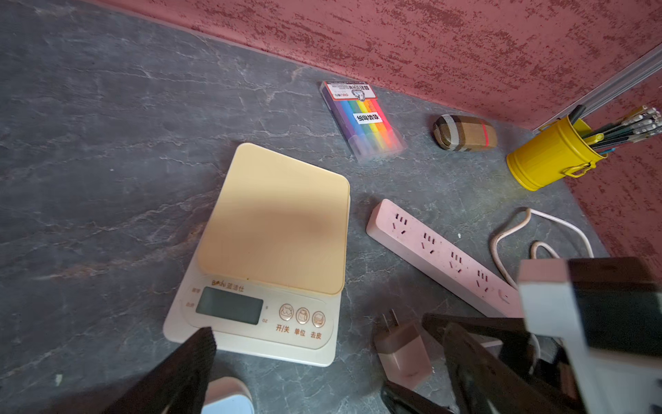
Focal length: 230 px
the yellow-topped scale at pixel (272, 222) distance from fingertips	13 centimeters
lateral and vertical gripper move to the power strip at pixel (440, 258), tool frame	right: 14 centimeters; down: 9 centimeters
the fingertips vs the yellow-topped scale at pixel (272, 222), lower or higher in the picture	lower
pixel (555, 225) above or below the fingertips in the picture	above
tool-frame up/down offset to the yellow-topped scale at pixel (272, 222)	down: 2 centimeters
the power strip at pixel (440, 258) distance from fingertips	23 centimeters
